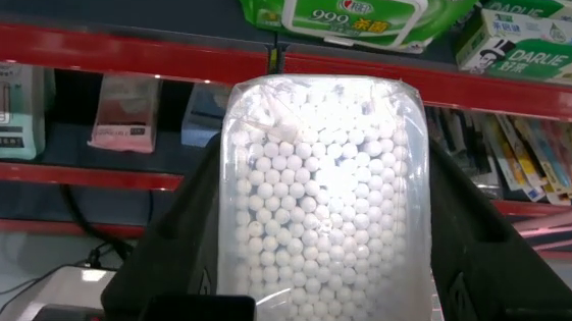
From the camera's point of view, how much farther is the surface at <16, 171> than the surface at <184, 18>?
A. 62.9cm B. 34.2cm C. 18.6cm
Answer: B
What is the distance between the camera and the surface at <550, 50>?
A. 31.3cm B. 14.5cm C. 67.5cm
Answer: A
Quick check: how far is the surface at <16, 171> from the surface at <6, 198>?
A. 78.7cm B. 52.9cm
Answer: B
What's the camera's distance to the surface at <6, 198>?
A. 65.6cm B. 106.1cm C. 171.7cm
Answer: B
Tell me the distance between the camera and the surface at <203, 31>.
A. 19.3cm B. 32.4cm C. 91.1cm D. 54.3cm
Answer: B
